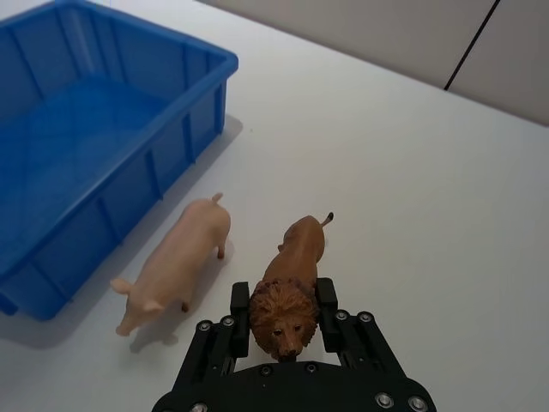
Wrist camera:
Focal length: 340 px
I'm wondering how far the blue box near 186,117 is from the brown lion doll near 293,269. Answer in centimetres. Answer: 14.9
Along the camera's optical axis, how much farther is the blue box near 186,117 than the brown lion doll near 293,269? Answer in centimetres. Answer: 8.5
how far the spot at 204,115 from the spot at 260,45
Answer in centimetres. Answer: 23.0
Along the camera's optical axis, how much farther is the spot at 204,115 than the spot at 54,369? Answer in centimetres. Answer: 9.5
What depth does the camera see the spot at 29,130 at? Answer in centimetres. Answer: 29.0
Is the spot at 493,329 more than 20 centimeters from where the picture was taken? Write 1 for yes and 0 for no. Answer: 1
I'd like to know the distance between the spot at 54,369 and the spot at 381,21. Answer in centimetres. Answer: 48.9
